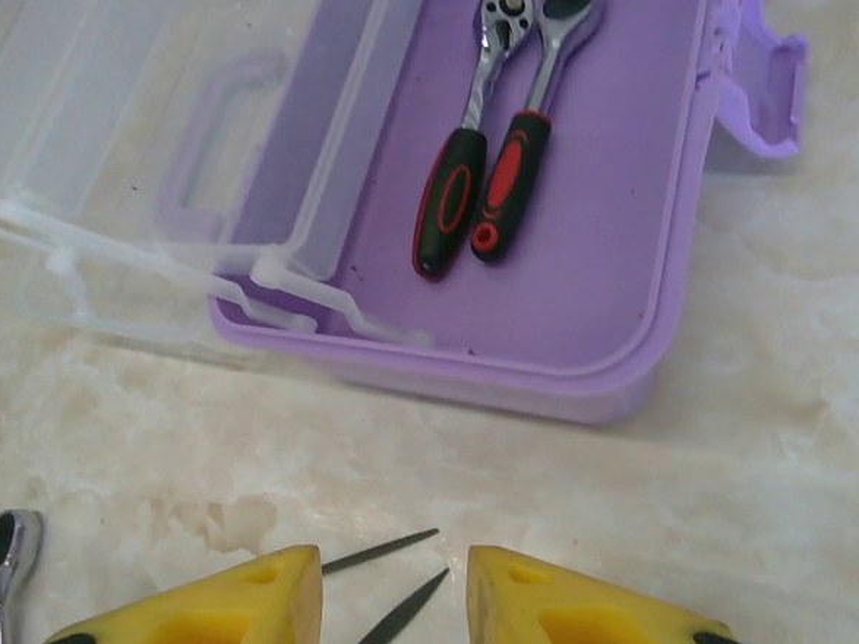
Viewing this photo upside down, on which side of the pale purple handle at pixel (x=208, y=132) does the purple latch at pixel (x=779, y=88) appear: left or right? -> left
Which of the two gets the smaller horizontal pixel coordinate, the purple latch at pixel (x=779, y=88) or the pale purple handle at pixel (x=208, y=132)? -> the pale purple handle
